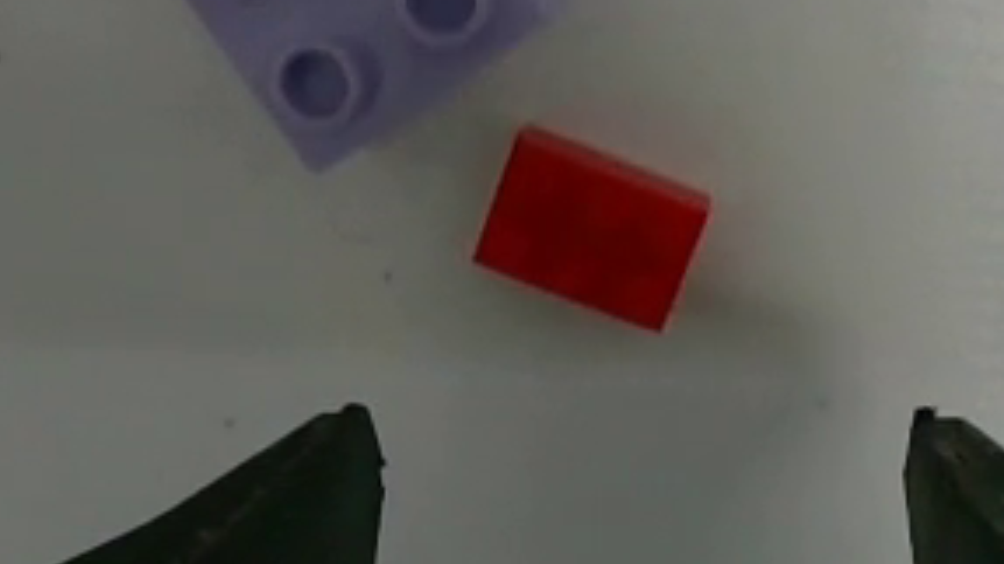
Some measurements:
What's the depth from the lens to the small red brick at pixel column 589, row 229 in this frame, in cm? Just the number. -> 15.9
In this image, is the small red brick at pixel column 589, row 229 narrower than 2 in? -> Yes.
